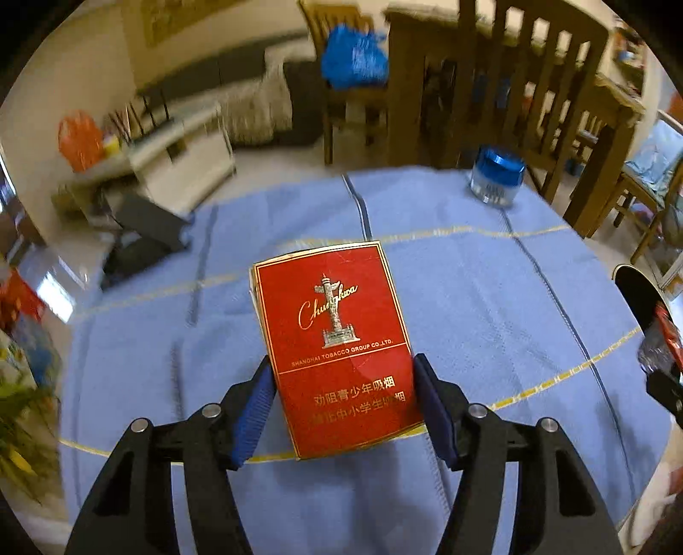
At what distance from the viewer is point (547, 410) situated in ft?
0.424

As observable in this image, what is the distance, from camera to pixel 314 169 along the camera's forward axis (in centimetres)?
123.8

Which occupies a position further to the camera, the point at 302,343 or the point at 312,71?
the point at 312,71

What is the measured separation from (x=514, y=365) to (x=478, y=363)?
3.0 cm

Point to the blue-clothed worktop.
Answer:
(491, 299)

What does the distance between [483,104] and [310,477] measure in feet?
2.723

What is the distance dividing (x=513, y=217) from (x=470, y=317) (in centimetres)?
17.3

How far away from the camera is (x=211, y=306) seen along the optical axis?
0.649 feet

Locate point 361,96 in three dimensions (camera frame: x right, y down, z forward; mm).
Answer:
(74, -813, 846)

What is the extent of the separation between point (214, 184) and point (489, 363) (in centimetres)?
144.4

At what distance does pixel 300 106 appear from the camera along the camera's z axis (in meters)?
1.193

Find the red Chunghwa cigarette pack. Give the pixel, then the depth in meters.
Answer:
[337,342], 0.108 meters

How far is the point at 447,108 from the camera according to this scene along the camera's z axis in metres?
0.662

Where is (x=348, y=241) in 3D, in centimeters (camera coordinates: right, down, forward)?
(0.4, -4.7, 22.9)

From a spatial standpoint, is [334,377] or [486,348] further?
[486,348]

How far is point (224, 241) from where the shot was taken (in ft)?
0.819

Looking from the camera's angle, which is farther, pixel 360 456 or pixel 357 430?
pixel 360 456

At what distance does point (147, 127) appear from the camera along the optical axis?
80.5 cm

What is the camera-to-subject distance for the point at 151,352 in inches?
6.87
